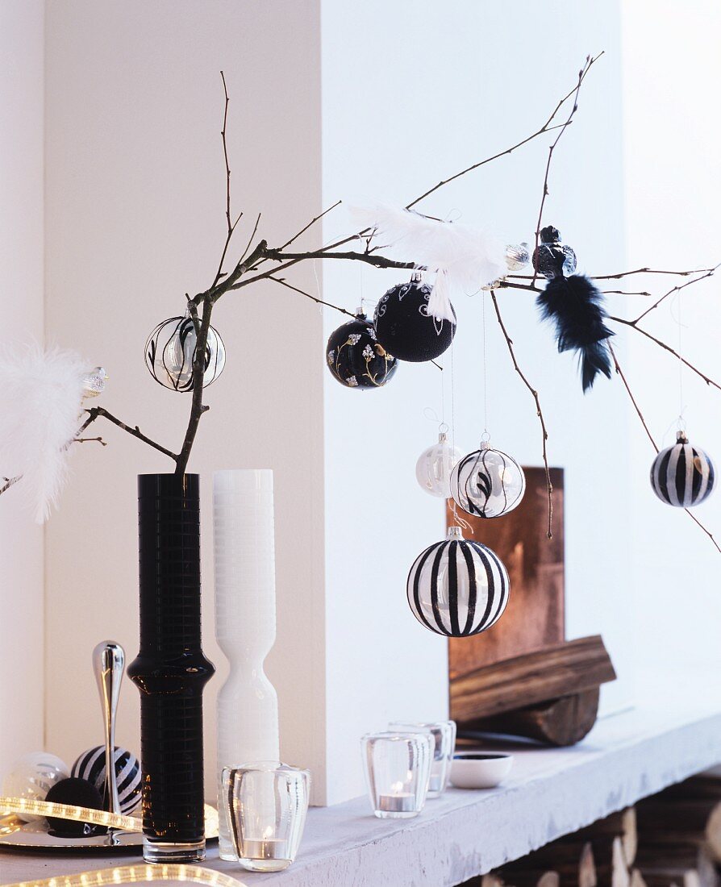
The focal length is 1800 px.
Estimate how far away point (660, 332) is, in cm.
294.1
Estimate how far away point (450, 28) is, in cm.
214.1
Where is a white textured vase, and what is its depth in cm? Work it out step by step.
Pixel: (245, 622)
Edges: (234, 857), (245, 468)
Apparent size = √((245 − 234)² + (857 − 468)²) = 389 px
Actual size ≈ 32.2 cm
Distance from the camera = focal length × actual size ÷ apparent size = 1800 × 32.2 ÷ 389 = 149.0 cm
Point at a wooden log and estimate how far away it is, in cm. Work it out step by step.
Pixel: (531, 680)
Edges: (451, 702), (606, 656)
Apparent size = √((606 − 451)² + (702 − 656)²) = 162 px
Actual size ≈ 19.4 cm
Distance from the camera = focal length × actual size ÷ apparent size = 1800 × 19.4 ÷ 162 = 215.6 cm
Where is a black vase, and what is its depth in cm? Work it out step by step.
Pixel: (170, 668)
Edges: (168, 475), (172, 860)
Apparent size = √((172 − 168)² + (860 − 475)²) = 385 px
Actual size ≈ 30.8 cm
Distance from the camera = focal length × actual size ÷ apparent size = 1800 × 30.8 ÷ 385 = 144.0 cm
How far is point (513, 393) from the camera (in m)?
2.252
